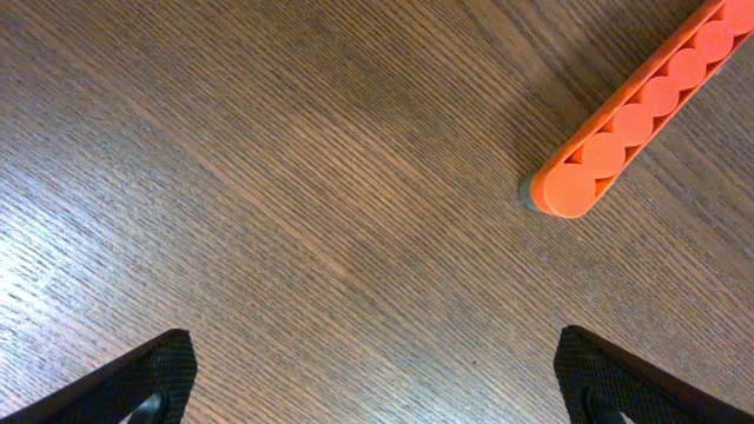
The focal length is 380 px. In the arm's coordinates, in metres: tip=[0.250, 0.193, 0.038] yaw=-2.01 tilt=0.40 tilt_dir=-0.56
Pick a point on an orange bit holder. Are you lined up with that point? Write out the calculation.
Orange bit holder: at (563, 189)
Spot straight below the gripper: (368, 293)
Offset right in the image ≈ 0.064 m
Offset up in the image ≈ 0.041 m
Image right, in the arm's axes = (cos(yaw), sin(yaw)) = (cos(-2.01), sin(-2.01)) = (-0.425, -0.905)
Image up, in the arm's axes = (-sin(yaw), cos(yaw)) = (0.905, -0.425)
Move = offset right × image right + offset up × image up = 0.064 × (-0.425, -0.905) + 0.041 × (0.905, -0.425) = (0.010, -0.075) m
New position = tip + move = (0.250, 0.193) + (0.010, -0.075) = (0.260, 0.118) m
Distance to move = √(0.010² + (-0.075)²) = 0.076 m
Lined up (within 0.02 m)? 0.076 ≥ 0.02, so no
